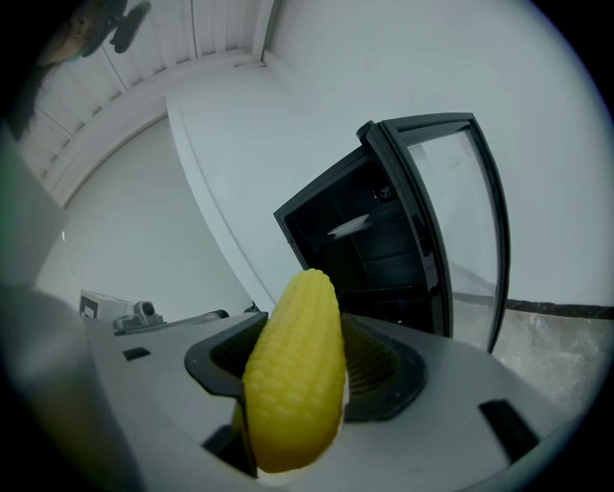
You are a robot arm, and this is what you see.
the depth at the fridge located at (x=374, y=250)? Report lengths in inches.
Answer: 24.8 in from the camera.
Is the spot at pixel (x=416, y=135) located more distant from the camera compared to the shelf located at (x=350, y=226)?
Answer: no
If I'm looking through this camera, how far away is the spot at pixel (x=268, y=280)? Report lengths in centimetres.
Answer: It's roughly 83.9 cm from the lens.
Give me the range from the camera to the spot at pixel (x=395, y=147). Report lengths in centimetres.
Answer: Maybe 16.5 cm.
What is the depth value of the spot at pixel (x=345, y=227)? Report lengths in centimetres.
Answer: Roughly 51.8 cm.
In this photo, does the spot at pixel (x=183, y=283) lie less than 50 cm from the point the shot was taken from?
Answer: no
